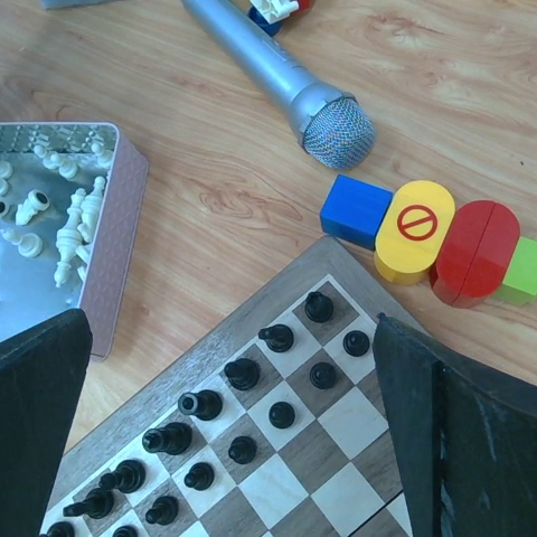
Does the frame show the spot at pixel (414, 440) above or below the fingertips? In the frame, the spot at pixel (414, 440) is below the fingertips.
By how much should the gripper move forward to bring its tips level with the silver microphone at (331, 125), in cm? Estimated 19.2 cm.
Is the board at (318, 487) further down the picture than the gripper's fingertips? Yes.
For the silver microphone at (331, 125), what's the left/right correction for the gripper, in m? Looks like 0.060 m right.
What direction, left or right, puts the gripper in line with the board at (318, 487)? Right for the board at (318, 487).
